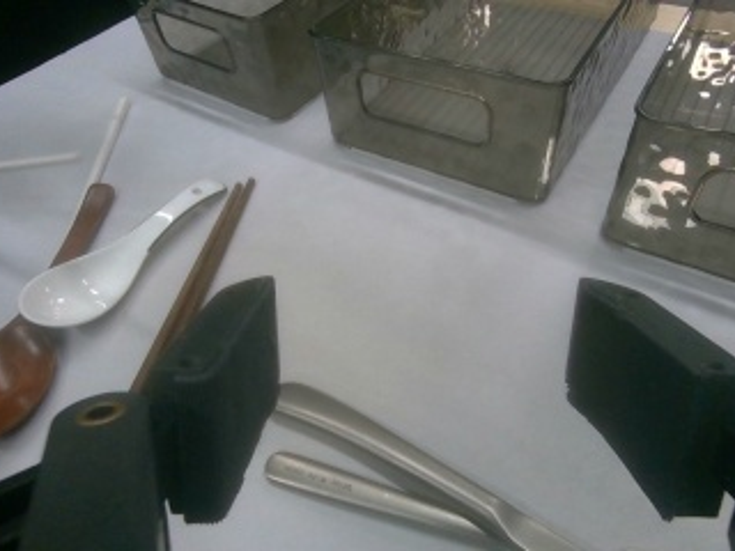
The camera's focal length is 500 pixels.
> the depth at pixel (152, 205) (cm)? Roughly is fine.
33
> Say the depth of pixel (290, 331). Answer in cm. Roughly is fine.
25
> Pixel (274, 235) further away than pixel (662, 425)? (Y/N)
Y
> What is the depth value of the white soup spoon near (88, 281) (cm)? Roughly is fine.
27
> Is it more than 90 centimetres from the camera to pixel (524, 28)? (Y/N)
N
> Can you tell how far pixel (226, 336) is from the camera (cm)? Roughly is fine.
8
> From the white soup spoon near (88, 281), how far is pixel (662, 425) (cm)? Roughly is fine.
28
